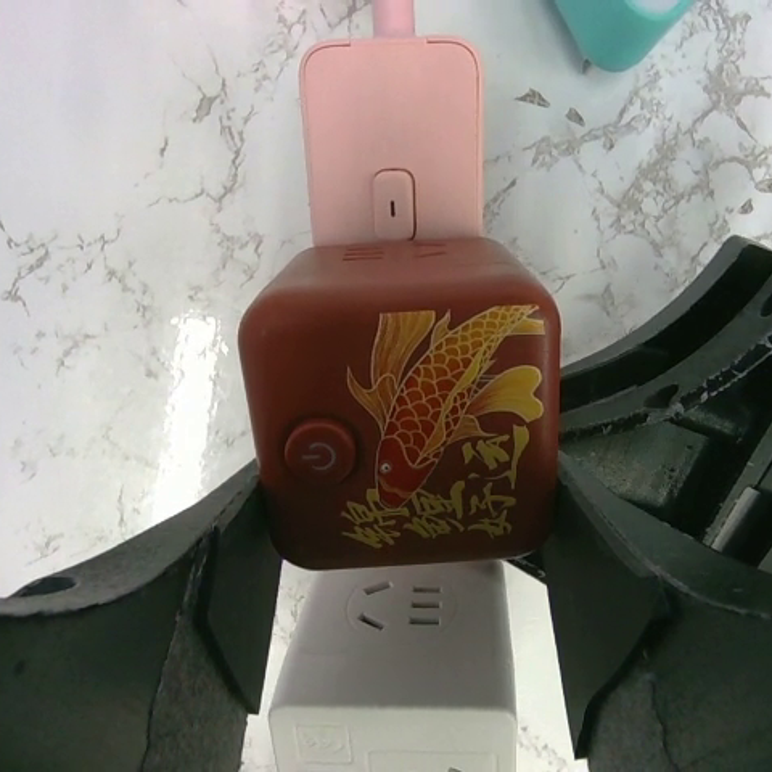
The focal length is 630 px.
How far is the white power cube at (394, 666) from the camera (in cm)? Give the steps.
Physical span ≈ 5.5 cm
Edge pixels: (283, 666), (512, 666)
Apparent span = 512 - 283 = 229 px
Distance = focal length × physical span / apparent span = 630 × 5.5 / 229 = 15.1 cm
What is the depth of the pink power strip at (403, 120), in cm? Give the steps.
Physical span ≈ 4.1 cm
Edge pixels: (304, 126), (481, 116)
Apparent span = √((481 - 304)² + (126 - 116)²) = 177 px
Distance = focal length × physical span / apparent span = 630 × 4.1 / 177 = 14.6 cm
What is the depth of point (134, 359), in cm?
23.9
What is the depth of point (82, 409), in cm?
23.7
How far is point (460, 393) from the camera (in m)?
0.11
